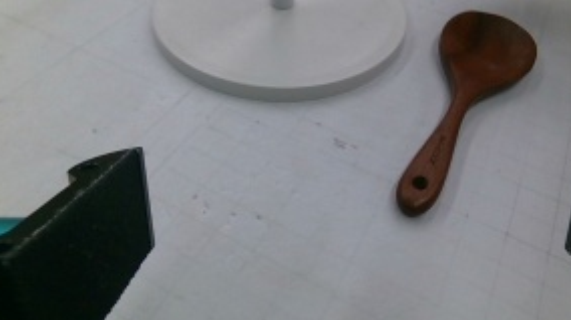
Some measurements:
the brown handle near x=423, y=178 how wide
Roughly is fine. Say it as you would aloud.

two centimetres

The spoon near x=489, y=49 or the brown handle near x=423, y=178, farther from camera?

the spoon

